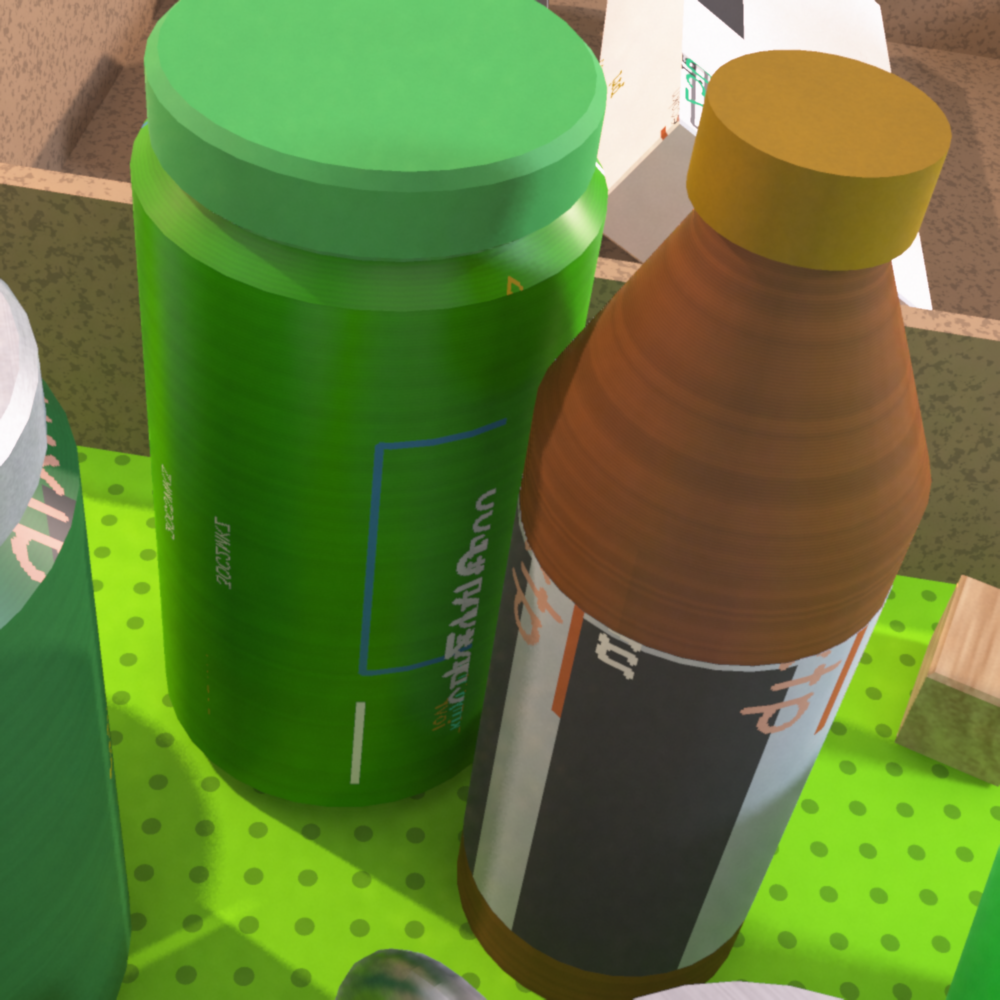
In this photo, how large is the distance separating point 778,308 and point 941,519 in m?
0.191

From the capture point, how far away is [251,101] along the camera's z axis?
0.692 ft

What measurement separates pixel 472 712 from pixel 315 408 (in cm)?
9.2

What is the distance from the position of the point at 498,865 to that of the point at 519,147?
12.9cm

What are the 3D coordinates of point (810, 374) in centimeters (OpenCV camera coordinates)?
(3.9, -1.6, 18.7)

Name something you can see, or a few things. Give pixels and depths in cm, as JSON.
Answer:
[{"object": "jar", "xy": [351, 363], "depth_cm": 21.9}]

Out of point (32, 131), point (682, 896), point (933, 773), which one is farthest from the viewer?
point (32, 131)

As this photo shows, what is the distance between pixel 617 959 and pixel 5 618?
0.137 meters

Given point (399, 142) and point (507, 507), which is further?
point (507, 507)

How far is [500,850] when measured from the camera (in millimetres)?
263

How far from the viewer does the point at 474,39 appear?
0.760ft

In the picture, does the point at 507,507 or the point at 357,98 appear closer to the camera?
the point at 357,98

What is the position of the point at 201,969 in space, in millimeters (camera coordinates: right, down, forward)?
(-56, 88, 277)

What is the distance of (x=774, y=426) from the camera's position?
189mm

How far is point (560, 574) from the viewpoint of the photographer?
213 mm

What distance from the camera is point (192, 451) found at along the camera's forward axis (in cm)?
24.5

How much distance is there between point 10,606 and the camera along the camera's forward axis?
178mm

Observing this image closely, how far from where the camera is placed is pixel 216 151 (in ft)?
0.674
